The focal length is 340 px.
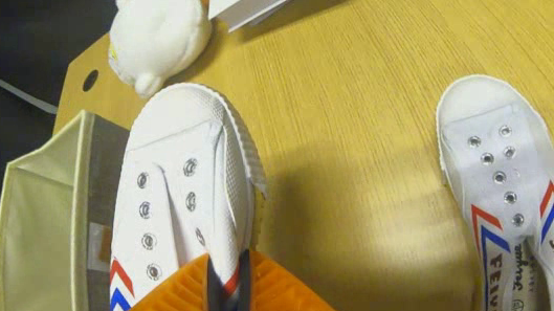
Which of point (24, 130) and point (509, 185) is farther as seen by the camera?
point (24, 130)

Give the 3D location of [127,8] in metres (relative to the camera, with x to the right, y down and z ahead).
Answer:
(-0.207, -0.235, 0.408)

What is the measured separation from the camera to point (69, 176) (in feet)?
1.178

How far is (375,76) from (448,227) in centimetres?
17.8

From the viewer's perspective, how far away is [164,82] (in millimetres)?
486

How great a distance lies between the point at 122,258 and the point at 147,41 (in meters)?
0.356

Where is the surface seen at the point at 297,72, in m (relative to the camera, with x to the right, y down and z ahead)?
(0.025, -0.105, 0.374)

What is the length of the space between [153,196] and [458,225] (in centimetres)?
23.3

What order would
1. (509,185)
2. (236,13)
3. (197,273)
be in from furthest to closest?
(236,13) → (509,185) → (197,273)

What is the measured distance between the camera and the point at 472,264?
23.3cm

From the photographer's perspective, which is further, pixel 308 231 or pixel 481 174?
pixel 308 231

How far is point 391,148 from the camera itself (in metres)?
0.299

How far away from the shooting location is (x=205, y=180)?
143 millimetres

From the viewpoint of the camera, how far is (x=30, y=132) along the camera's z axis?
852mm

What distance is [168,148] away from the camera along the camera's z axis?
6.32 inches

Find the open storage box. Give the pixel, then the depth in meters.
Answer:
(45,236), 0.331 meters

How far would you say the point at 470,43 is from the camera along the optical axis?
280 mm

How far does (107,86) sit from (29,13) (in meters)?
0.397
